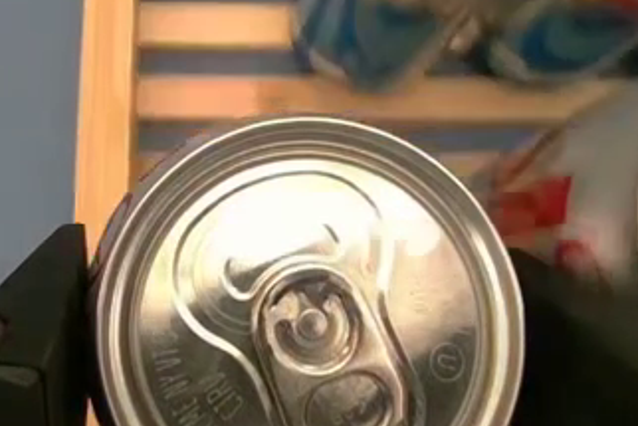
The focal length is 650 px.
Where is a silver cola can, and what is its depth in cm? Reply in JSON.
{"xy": [310, 308], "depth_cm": 8.2}
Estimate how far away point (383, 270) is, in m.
0.083
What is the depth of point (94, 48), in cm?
21.2
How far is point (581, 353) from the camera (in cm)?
7.5
